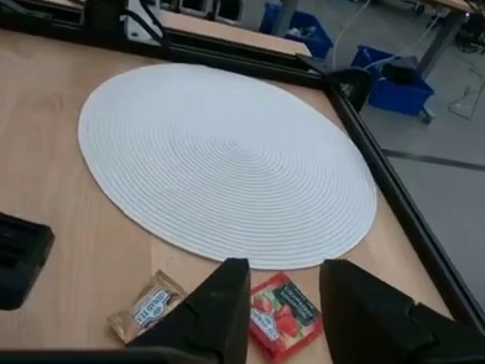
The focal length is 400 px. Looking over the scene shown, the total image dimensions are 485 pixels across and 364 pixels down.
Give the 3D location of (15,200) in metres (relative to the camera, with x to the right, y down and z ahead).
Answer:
(-0.196, 0.017, 0.346)

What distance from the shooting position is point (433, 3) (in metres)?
2.29

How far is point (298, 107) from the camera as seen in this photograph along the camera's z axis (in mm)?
618

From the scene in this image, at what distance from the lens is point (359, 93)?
0.69 meters

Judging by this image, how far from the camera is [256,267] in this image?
36.9 cm

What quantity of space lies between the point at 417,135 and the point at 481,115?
3.172 ft

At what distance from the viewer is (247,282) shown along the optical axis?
0.09m

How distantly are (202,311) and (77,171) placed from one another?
35.9 cm

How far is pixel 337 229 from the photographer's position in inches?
17.26

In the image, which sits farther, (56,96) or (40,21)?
(40,21)

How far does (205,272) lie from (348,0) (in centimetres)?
419.6

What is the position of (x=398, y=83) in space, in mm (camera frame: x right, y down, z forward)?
(1045, -654, 2685)

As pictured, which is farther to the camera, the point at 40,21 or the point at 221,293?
the point at 40,21

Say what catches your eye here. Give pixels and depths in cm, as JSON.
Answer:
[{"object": "disc", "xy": [231, 160], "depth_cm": 47.3}, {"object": "red sachet", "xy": [281, 320], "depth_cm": 32.9}]

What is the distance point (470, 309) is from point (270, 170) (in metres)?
0.26

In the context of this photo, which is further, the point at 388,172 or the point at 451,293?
the point at 388,172

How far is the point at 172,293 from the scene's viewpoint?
12.38 inches

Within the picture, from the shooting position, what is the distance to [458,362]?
47 mm
